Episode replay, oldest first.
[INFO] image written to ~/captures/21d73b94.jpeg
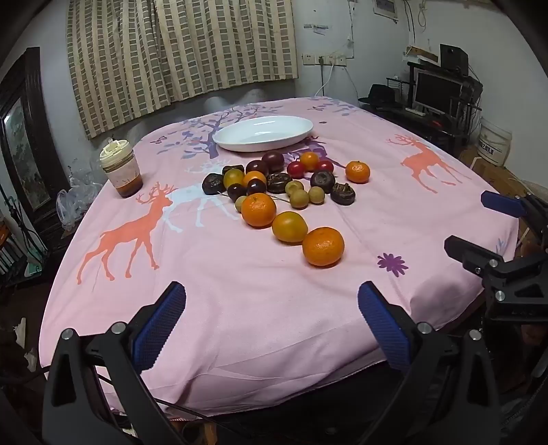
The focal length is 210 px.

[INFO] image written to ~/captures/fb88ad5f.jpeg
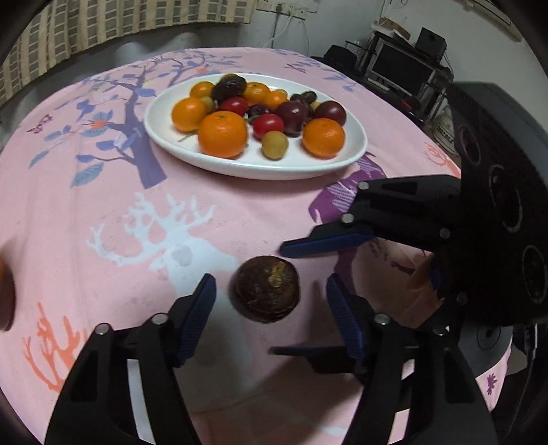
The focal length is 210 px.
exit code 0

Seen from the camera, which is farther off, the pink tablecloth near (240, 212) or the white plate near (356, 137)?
The white plate.
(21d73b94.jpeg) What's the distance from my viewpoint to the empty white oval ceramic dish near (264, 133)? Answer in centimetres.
54.6 cm.
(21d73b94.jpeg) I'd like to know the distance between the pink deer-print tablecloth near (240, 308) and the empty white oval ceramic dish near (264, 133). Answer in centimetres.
49.3 cm.
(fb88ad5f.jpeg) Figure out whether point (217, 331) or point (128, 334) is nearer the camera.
Point (128, 334).
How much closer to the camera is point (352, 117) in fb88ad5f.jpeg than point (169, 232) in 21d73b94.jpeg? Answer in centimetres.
4.9 cm.
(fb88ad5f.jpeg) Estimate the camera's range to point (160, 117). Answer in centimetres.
18.4 cm.
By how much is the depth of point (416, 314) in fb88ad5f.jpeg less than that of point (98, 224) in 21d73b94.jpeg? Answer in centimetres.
18.6 cm.
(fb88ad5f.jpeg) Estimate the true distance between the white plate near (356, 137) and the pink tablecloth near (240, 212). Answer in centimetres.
16.5 cm.
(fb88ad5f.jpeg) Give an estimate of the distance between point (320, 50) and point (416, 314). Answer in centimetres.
150.8 cm.
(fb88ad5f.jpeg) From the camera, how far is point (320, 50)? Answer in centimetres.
99.9 cm.
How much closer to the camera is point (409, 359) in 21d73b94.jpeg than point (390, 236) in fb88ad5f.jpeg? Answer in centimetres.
6.0 cm.
